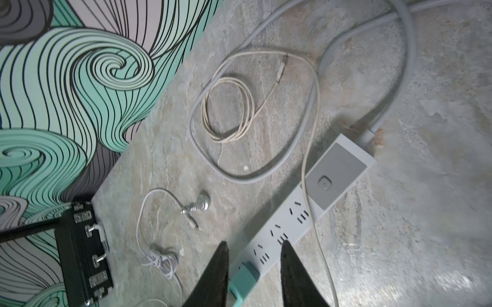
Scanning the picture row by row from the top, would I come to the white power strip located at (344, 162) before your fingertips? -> yes
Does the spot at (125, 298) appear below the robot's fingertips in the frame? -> yes
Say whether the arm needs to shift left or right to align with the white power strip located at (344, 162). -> right
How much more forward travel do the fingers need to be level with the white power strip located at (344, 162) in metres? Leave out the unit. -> 0.10
